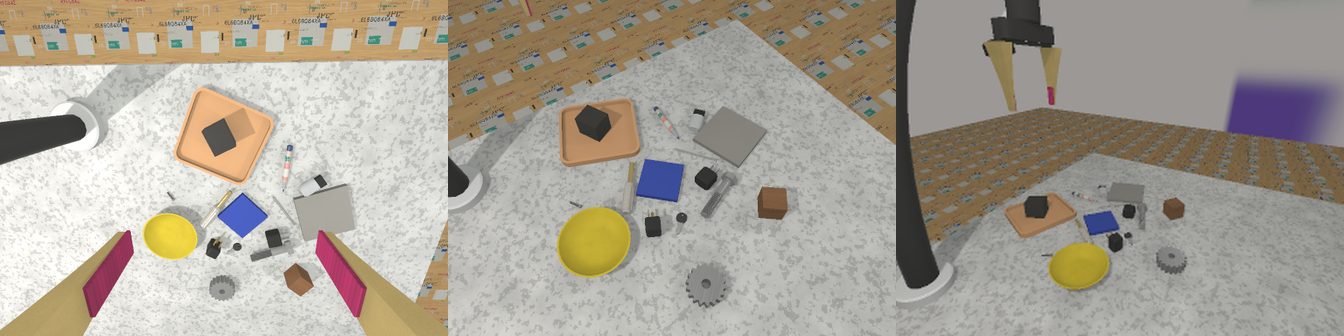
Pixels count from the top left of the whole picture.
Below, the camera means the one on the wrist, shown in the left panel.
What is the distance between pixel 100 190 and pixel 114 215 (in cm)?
6.1

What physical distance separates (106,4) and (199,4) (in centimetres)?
48.0

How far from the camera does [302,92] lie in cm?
35.5

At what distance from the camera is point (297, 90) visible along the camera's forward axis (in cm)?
35.4

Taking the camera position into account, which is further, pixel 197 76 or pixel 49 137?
pixel 197 76

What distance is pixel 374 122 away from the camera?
36.6cm

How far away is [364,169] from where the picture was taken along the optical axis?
1.292 ft

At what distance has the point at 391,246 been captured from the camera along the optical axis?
1.463 ft

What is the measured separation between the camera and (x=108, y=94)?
0.369 meters

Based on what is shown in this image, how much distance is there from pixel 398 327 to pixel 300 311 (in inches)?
22.00

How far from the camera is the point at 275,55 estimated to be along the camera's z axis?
111.7 cm

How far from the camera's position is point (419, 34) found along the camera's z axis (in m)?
1.061

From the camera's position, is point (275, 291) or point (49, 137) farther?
point (275, 291)

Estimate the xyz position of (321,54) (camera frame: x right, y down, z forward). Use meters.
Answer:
(0.520, -0.606, 1.106)

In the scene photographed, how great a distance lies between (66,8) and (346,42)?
4.824 feet

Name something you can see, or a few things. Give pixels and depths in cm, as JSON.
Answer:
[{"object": "tray", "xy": [241, 128], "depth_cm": 37.5}, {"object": "screwdriver", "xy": [213, 211], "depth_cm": 41.7}, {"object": "block", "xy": [219, 137], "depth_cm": 33.9}, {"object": "plug", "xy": [312, 186], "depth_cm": 38.9}, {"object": "pen", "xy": [287, 165], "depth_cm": 38.6}, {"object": "tile", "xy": [242, 215], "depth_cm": 42.5}]

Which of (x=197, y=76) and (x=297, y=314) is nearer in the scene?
(x=197, y=76)

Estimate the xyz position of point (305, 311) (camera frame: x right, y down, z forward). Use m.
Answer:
(0.203, 0.358, 0.516)
